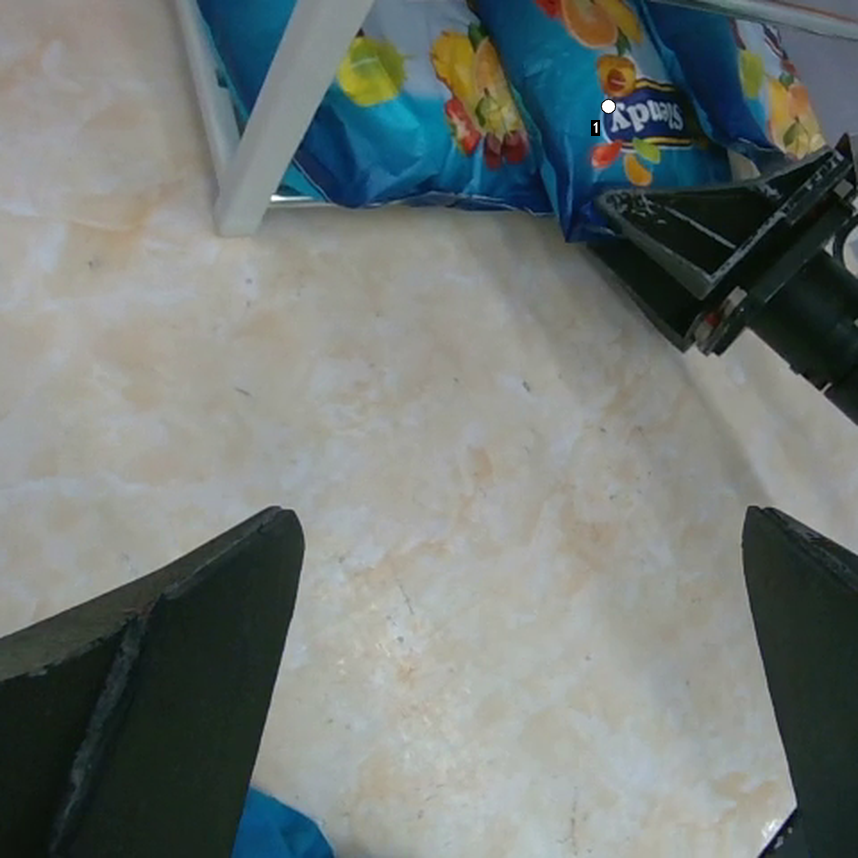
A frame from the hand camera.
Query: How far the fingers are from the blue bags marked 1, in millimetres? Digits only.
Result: 326
